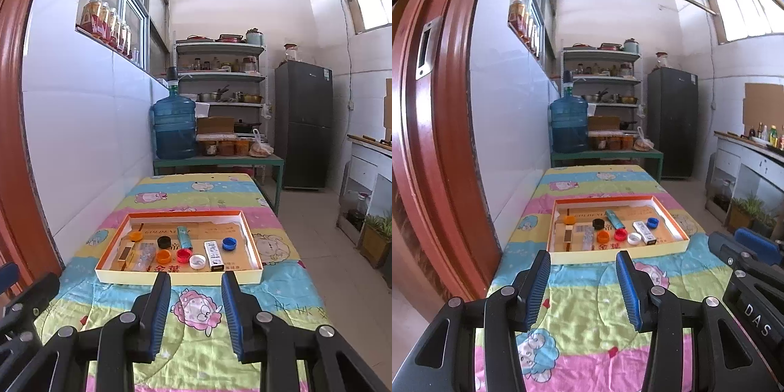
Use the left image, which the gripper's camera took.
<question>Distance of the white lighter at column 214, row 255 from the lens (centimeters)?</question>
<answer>40 centimeters</answer>
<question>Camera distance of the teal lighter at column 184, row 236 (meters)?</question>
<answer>0.46 meters</answer>
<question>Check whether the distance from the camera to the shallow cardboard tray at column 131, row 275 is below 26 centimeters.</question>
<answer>no</answer>
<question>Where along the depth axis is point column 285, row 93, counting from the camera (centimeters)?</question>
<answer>193 centimeters</answer>
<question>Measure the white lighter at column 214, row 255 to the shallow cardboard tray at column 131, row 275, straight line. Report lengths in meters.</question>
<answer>0.16 meters</answer>
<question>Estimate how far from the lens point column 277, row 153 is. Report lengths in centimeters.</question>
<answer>233 centimeters</answer>
